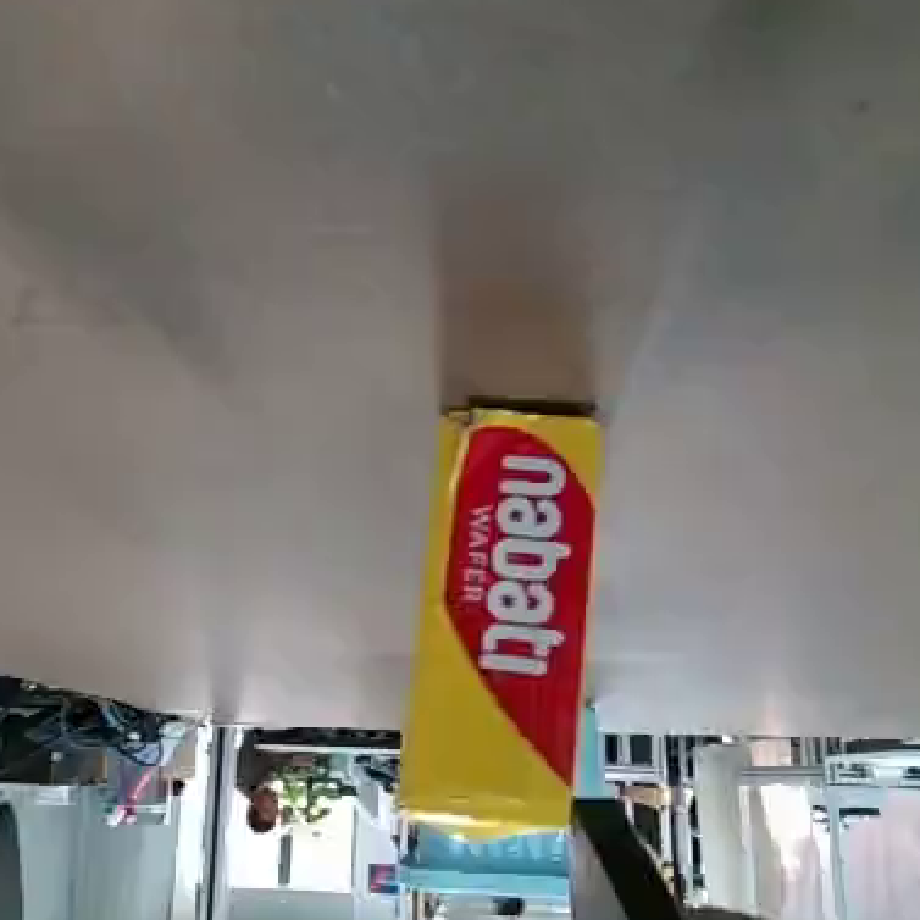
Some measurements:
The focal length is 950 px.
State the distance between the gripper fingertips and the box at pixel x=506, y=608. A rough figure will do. 0.07 m.
